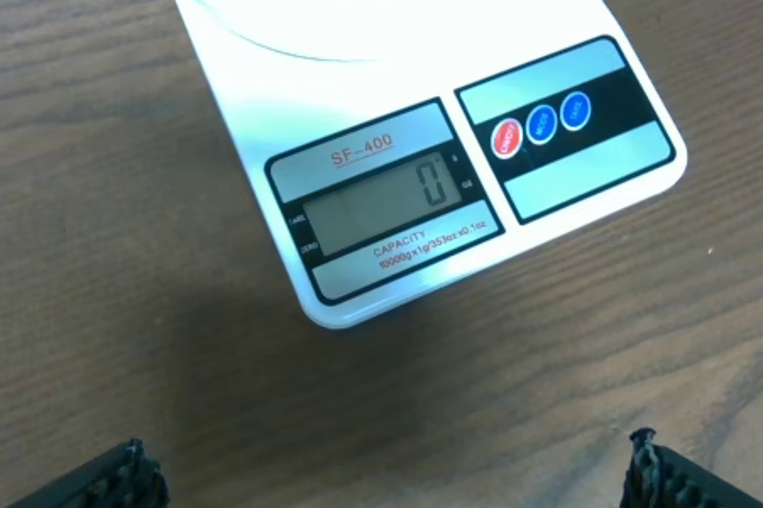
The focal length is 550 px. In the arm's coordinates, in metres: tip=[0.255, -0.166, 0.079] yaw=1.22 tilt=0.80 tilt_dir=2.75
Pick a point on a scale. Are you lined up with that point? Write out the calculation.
Scale: at (449, 121)
Where the gripper would land, going straight down: (378, 480)
Error right in the image ≈ 0.024 m
Error up in the image ≈ 0.122 m
Image right, in the arm's axes = (cos(yaw), sin(yaw)) = (cos(1.22), sin(1.22)) = (0.344, 0.939)
Image up, in the arm's axes = (-sin(yaw), cos(yaw)) = (-0.939, 0.344)
Move = error right · image right + error up · image up = 0.024 · (0.344, 0.939) + 0.122 · (-0.939, 0.344) = (-0.106, 0.065) m
Goal = tip + move = (0.255, -0.166) + (-0.106, 0.065) = (0.149, -0.101) m
Distance to move = √((-0.106)² + 0.065²) = 0.124 m
Lined up (within 0.02 m)? 0.124 ≥ 0.02, so no
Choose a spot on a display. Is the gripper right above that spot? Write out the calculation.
Display: at (411, 190)
Where the gripper would land, going straight down: (378, 480)
Error right in the image ≈ 0.010 m
Error up in the image ≈ 0.094 m
Image right, in the arm's axes = (cos(yaw), sin(yaw)) = (cos(1.22), sin(1.22)) = (0.344, 0.939)
Image up, in the arm's axes = (-sin(yaw), cos(yaw)) = (-0.939, 0.344)
Move = error right · image right + error up · image up = 0.010 · (0.344, 0.939) + 0.094 · (-0.939, 0.344) = (-0.085, 0.042) m
Goal = tip + move = (0.255, -0.166) + (-0.085, 0.042) = (0.170, -0.124) m
Distance to move = √((-0.085)² + 0.042²) = 0.095 m
Lined up (within 0.02 m)? 0.095 ≥ 0.02, so no
